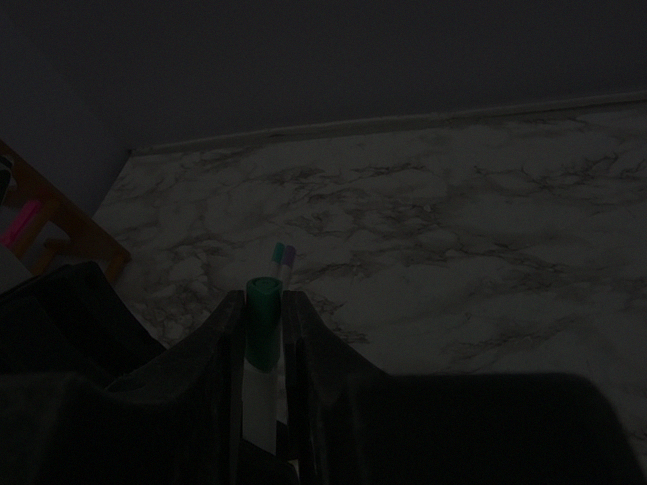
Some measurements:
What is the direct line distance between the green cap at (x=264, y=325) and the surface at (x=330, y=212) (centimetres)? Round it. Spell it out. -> Forty-six centimetres.
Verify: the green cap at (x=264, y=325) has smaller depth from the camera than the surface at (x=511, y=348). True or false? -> True.
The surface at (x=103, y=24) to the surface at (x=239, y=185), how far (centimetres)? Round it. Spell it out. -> Thirty-two centimetres.
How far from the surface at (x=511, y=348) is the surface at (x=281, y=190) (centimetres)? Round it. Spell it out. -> Thirty-seven centimetres.
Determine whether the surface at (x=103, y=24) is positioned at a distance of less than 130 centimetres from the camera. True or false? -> True.
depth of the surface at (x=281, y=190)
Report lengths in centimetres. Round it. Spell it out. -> Sixty-five centimetres.
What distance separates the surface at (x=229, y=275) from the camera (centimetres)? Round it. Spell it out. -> Fifty-eight centimetres.
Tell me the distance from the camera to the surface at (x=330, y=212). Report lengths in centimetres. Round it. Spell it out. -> Sixty centimetres.
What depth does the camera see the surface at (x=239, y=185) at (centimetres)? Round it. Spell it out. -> Sixty-nine centimetres.
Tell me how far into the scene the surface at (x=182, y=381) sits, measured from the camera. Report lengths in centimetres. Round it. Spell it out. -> Seven centimetres.
